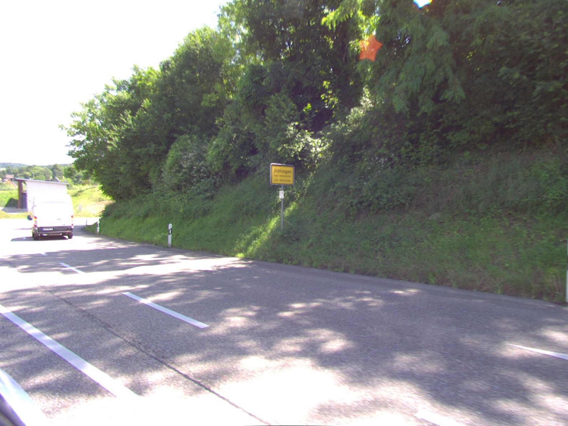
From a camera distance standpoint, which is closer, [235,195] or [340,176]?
[340,176]

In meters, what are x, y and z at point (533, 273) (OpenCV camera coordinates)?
(4.58, 1.08, 6.41)

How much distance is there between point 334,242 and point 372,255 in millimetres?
1431

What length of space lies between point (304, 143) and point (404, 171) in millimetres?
4765

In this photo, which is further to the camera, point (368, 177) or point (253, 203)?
point (253, 203)

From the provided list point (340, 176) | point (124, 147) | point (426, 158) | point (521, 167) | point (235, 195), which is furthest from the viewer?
point (124, 147)

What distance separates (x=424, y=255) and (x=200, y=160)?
56.0 ft

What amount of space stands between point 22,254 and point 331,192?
11.8 meters

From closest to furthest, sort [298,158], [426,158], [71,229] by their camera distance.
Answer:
[426,158] < [298,158] < [71,229]

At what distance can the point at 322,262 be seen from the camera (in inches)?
381

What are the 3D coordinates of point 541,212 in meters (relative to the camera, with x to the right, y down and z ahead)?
(5.49, -0.01, 7.45)

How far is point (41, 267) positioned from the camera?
1005 cm

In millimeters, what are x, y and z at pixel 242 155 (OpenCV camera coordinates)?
(-2287, -3087, 19675)

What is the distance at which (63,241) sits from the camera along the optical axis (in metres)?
20.4

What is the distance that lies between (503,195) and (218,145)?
616 inches

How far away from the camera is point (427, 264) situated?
7.86 metres

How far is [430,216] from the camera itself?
361 inches

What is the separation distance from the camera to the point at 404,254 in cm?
850

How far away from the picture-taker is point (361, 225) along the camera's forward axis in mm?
10319

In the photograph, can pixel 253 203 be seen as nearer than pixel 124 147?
Yes

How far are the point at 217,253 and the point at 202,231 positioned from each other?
3.15 meters

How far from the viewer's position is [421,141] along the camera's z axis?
35.4 ft

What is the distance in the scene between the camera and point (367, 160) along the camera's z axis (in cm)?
1292
